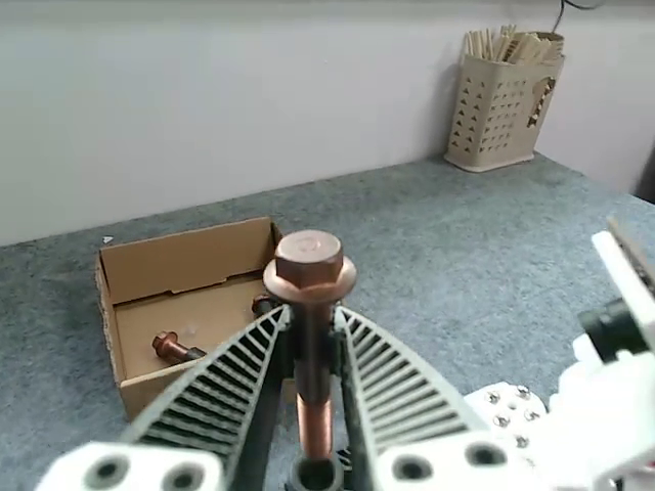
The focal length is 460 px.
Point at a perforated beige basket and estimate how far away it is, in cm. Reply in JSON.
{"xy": [504, 97], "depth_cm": 65.3}
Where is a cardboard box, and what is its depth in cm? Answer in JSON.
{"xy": [189, 283], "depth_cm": 41.6}
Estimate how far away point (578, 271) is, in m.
0.49
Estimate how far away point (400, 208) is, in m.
0.58
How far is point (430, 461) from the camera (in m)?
0.07
